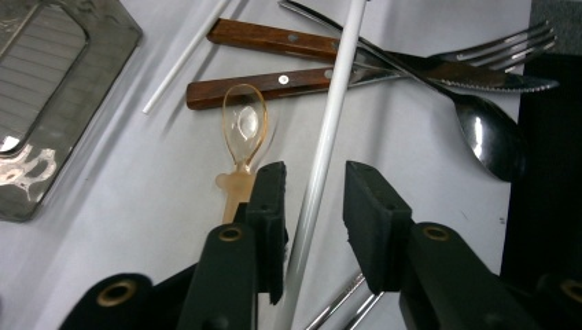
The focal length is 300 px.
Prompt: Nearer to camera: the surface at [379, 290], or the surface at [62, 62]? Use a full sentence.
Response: Of the two, the surface at [379, 290] and the surface at [62, 62], the one nearest the camera is the surface at [379, 290].

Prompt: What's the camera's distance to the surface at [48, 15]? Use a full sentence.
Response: The camera sees the surface at [48, 15] at a depth of 0.153 metres.

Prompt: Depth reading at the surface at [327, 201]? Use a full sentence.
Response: The distance from the camera to the surface at [327, 201] is 0.158 metres.

